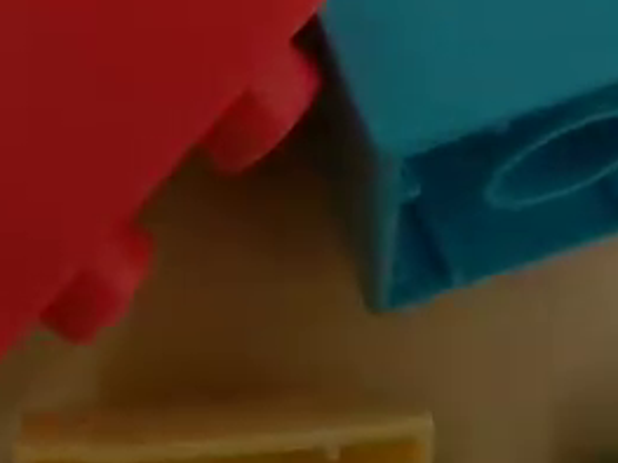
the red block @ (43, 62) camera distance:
2.0 in
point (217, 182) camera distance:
3.4 in
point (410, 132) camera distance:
2.2 in
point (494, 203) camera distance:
2.9 in
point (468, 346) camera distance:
3.8 in
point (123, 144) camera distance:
2.1 in
